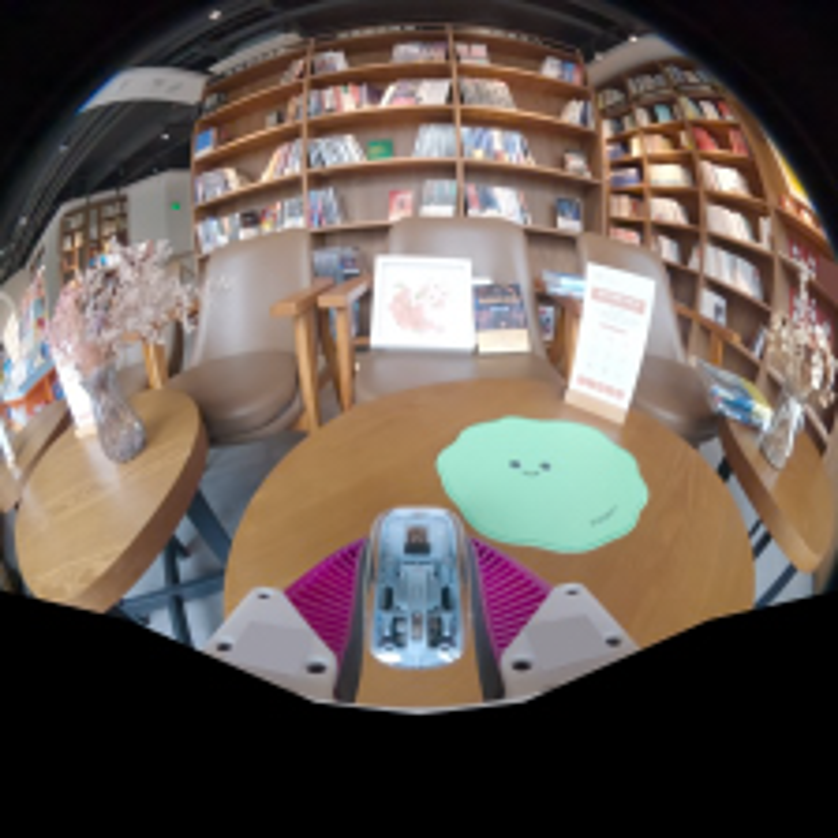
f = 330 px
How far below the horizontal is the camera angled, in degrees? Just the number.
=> 33
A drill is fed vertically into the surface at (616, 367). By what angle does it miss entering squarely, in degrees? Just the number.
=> 89
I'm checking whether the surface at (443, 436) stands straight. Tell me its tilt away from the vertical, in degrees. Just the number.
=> 90
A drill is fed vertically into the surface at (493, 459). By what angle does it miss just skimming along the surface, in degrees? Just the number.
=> 89
